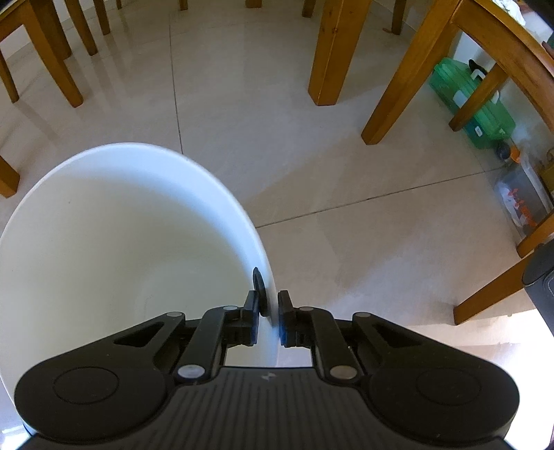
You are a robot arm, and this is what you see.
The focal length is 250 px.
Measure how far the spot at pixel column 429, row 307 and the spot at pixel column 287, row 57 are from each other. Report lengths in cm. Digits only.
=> 73.9
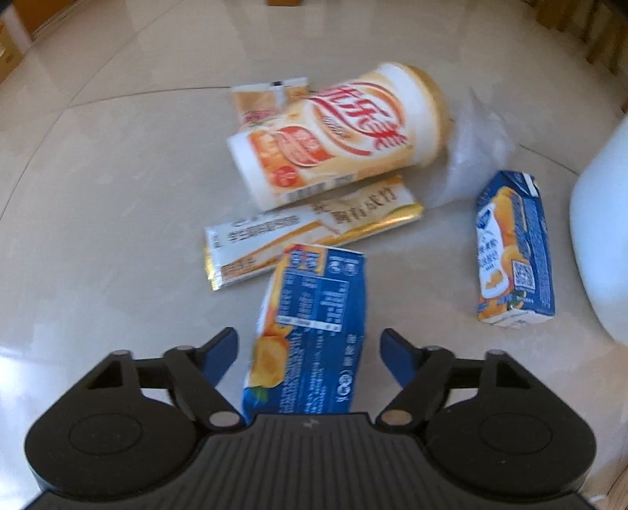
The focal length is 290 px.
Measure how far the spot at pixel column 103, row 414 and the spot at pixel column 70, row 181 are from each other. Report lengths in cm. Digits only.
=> 30.8
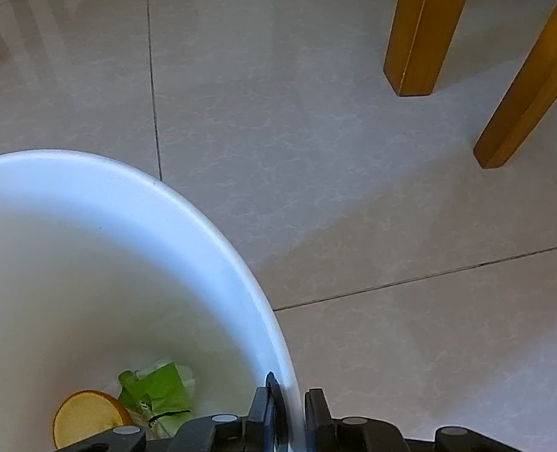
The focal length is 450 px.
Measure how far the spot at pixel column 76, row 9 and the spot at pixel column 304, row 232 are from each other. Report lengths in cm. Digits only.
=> 64.3
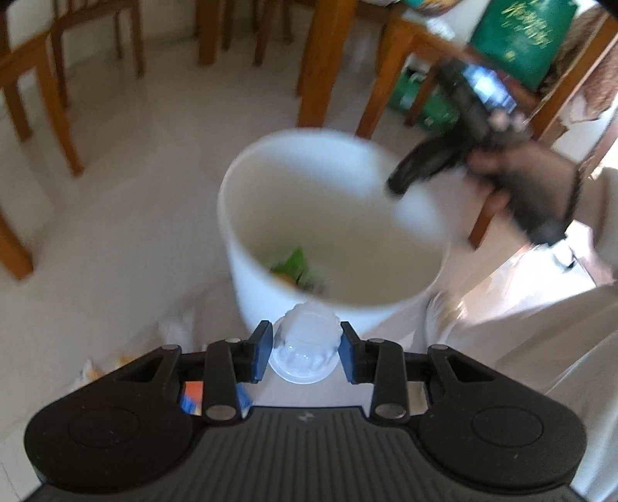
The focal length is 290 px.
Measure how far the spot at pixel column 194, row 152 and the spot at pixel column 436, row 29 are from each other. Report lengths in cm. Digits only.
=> 66.9
